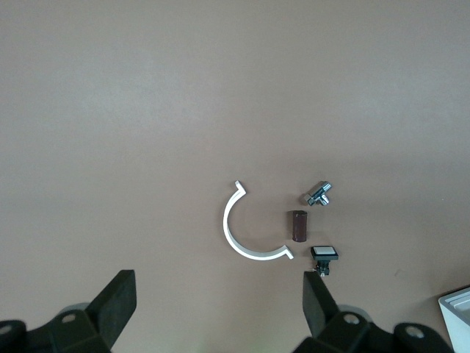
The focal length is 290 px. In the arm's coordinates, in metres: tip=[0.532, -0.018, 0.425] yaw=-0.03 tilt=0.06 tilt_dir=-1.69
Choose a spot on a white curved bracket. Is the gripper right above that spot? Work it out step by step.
White curved bracket: pixel (240, 193)
Going straight down, the gripper lands at: (233, 179)
Gap right in the image ≈ 0.014 m
Gap up in the image ≈ -0.026 m
Image right, in the arm's axes = (cos(yaw), sin(yaw)) = (cos(-0.03), sin(-0.03)) = (1.000, -0.030)
Image up, in the arm's axes = (-sin(yaw), cos(yaw)) = (0.030, 1.000)
Move = gap right × image right + gap up × image up = 0.014 × (1.000, -0.030) + (-0.026) × (0.030, 1.000) = (0.013, -0.026) m
Target = tip + move = (0.532, -0.018) + (0.013, -0.026) = (0.545, -0.044) m
Length of the move = √(0.013² + (-0.026)²) = 0.029 m
Lined up (within 0.02 m)? 0.029 ≥ 0.02, so no
